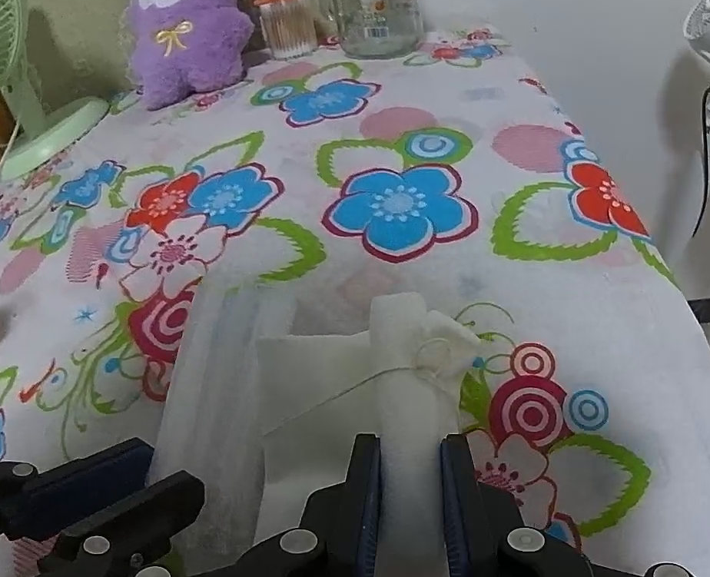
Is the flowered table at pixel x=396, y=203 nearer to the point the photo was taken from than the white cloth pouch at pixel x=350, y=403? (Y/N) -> N
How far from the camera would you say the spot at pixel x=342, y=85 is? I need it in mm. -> about 397mm
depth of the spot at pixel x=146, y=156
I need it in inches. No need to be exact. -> about 15in
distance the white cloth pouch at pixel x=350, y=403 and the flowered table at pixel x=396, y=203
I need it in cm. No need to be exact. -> about 15cm
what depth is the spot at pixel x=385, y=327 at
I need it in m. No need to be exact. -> about 0.14m
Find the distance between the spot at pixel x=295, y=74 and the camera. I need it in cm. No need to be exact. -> about 44cm
